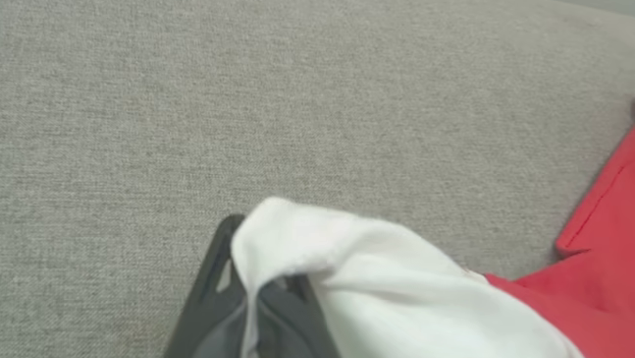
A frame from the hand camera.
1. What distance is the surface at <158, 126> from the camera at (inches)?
The surface at <158, 126> is at a depth of 7.5 inches.
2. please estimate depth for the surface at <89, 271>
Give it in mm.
Seen from the camera, the surface at <89, 271> lies at a depth of 145 millimetres.
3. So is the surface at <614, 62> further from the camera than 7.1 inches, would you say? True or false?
true
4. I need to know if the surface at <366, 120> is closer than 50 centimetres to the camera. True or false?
true
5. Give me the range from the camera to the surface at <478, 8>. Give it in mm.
Seen from the camera, the surface at <478, 8> lies at a depth of 382 millimetres.
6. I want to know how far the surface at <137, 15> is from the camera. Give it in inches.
The z-distance from the camera to the surface at <137, 15> is 9.2 inches.
